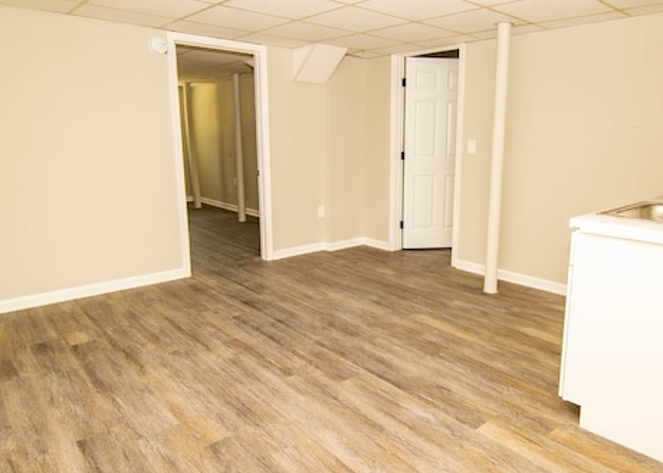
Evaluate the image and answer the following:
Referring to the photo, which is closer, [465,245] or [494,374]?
[494,374]

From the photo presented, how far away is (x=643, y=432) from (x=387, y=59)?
180 inches

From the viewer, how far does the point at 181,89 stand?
9.08 m

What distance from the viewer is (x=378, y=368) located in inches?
109

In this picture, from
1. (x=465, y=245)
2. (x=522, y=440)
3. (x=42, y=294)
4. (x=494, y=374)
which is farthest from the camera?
(x=465, y=245)

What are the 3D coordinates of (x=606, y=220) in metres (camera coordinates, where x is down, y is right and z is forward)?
(-0.07, 1.20, 1.98)

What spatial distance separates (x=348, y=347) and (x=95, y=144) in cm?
270

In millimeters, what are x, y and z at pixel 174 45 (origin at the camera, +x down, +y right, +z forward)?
(-1679, -1365, 4341)

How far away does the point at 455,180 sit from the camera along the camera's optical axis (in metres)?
5.02

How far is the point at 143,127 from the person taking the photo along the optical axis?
427 cm

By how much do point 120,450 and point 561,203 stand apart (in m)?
3.68

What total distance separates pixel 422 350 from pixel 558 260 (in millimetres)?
1832

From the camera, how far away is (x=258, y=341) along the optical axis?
3.18m

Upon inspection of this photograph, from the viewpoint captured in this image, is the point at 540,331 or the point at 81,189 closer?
the point at 540,331

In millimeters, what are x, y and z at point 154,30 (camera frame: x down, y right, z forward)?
(-1736, -1482, 4191)

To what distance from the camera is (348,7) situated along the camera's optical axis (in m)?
3.39

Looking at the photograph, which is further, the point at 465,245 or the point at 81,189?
the point at 465,245

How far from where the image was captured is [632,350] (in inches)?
75.4

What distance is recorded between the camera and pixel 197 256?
5460 millimetres

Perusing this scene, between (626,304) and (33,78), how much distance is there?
13.7ft

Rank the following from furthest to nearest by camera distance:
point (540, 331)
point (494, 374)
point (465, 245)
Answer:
1. point (465, 245)
2. point (540, 331)
3. point (494, 374)

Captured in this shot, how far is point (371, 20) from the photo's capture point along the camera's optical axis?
3742 millimetres

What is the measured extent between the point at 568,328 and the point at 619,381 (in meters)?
0.30
